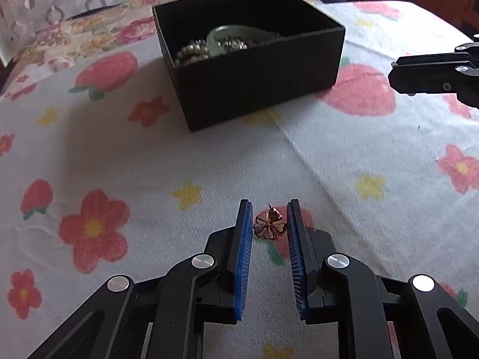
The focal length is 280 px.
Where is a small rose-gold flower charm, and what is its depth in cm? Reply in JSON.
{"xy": [269, 224], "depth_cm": 14.9}
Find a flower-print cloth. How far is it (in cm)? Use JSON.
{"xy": [361, 157], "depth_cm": 18.0}
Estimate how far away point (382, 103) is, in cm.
21.8
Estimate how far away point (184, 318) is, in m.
0.054
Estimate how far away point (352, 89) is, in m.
0.229
